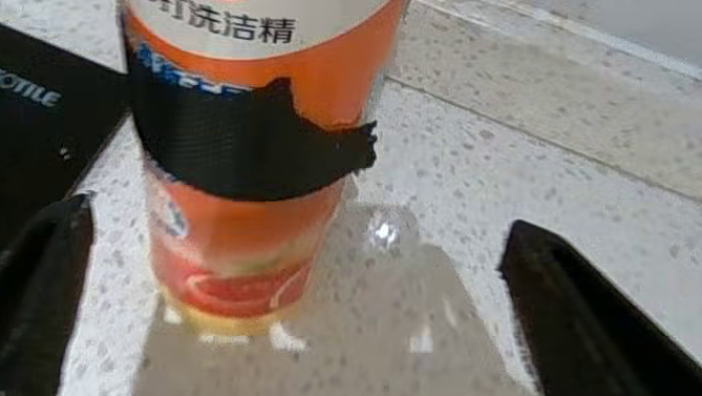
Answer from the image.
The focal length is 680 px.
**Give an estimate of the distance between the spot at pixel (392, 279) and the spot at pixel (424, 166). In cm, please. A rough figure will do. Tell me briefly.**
The distance from the spot at pixel (392, 279) to the spot at pixel (424, 166) is 5 cm.

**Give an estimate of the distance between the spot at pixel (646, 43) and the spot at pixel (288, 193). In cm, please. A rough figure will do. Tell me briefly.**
The distance from the spot at pixel (646, 43) to the spot at pixel (288, 193) is 19 cm.

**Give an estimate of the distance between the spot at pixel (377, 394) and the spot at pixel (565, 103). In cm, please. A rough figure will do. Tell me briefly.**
The distance from the spot at pixel (377, 394) to the spot at pixel (565, 103) is 14 cm.

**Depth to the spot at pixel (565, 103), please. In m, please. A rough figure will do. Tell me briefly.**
Relative to the camera, the spot at pixel (565, 103) sits at a depth of 0.28 m.

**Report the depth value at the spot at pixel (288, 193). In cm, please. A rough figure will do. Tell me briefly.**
The range from the camera to the spot at pixel (288, 193) is 14 cm.

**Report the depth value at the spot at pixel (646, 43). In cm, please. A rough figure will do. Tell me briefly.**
Measured from the camera, the spot at pixel (646, 43) is 28 cm away.

